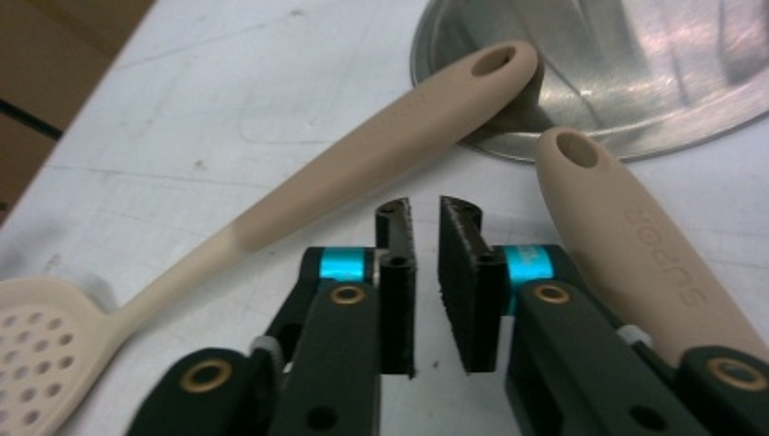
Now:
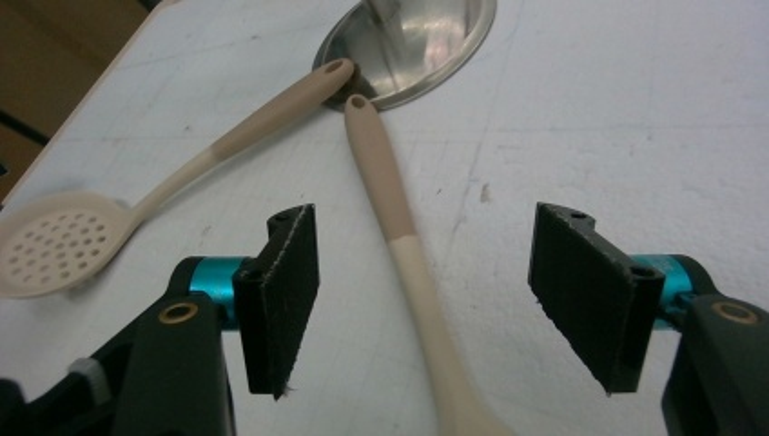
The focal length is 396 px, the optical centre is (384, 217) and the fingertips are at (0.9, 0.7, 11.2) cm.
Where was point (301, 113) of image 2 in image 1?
[421, 159]
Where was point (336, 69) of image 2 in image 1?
[499, 68]
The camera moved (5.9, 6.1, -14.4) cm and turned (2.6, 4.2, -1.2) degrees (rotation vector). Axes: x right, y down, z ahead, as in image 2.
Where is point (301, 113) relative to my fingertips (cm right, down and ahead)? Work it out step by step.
Match in image 1: (421, 159)
Lens distortion: small
Corrected for the turn = (421, 159) rotated by (-2.6, -4.2, 1.2) degrees = (393, 178)
Shift in x = 393 - 301 = 92 px
Pixels from centre = 393 - 384 = 9 px
Depth = (focal length × move right - pixels from centre × move ahead) / shift = (396 × 5.9 - 9 × (-14.4)) / 92 = (2336.4 - (-129.6)) / 92 = 2466 / 92 = 26.8 cm
Right of the camera = (x - centre x) × depth / focal length = (301 - 384) × 26.8 / 396 = -5.6 cm
Down from the camera = (y - centre y) × depth / focal length = (113 - 217) × 26.8 / 396 = -7.0 cm
From the fingertips = (right, down, depth) - fingertips = (-5.6, -7.0, 26.8) - (0.9, 0.7, 11.2) = (-6.5, -7.7, 15.6) cm
Would closing now pinch that exact spot? no
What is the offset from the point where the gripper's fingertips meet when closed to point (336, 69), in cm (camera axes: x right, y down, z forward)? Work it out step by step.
Match in image 1: (499, 68)
Lens distortion: small
Corrected for the turn = (499, 68) rotated by (-2.6, -4.2, 1.2) degrees = (469, 93)
Shift in x = 469 - 336 = 133 px
Pixels from centre = 469 - 384 = 85 px
Depth = (focal length × move right - pixels from centre × move ahead) / shift = (396 × 5.9 - 85 × (-14.4)) / 133 = (2336.4 - (-1224)) / 133 = 3560.4 / 133 = 26.8 cm
Right of the camera = (x - centre x) × depth / focal length = (336 - 384) × 26.8 / 396 = -3.2 cm
Down from the camera = (y - centre y) × depth / focal length = (69 - 217) × 26.8 / 396 = -10.0 cm
From the fingertips = (right, down, depth) - fingertips = (-3.2, -10.0, 26.8) - (0.9, 0.7, 11.2) = (-4.1, -10.7, 15.6) cm
Would closing now pinch that exact spot? no
